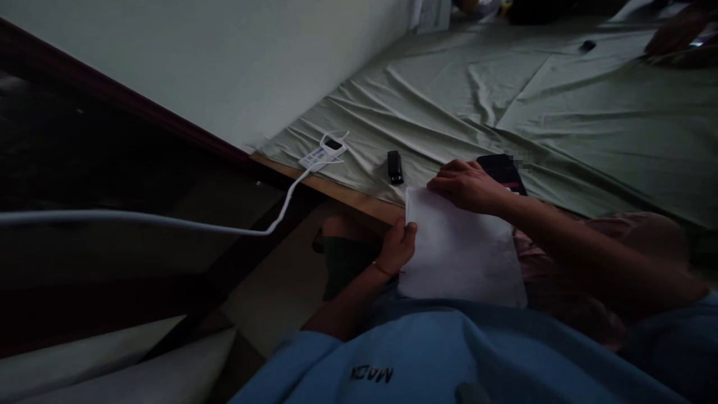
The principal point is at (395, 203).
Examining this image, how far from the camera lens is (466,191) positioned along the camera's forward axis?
26.3 cm

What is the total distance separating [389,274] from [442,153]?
414 mm

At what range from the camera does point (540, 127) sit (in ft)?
1.542

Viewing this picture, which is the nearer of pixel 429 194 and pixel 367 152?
pixel 429 194

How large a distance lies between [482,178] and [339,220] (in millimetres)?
441

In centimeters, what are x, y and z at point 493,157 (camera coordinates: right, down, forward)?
(25.2, -15.9, 45.3)

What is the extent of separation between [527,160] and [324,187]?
0.530m

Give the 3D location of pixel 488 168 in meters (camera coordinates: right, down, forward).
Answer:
(0.232, -0.117, 0.439)

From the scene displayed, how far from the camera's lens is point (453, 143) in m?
0.499

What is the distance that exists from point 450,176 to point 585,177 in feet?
1.151

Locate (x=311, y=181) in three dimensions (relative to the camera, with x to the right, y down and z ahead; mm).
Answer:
(-257, -91, 529)

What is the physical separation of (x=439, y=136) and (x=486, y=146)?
0.449ft

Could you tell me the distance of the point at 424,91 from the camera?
620 mm

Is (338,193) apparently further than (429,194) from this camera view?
Yes

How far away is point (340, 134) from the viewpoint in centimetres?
58.5

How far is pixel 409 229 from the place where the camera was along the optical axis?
335 millimetres

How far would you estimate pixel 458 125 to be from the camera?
519 millimetres

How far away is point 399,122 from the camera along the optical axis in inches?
22.20

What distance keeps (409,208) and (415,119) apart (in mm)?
427

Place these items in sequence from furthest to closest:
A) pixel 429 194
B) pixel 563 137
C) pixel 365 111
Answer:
pixel 365 111, pixel 563 137, pixel 429 194

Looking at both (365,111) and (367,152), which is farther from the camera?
(365,111)

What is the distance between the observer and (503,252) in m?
0.337

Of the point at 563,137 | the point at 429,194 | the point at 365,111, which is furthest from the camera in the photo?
the point at 365,111
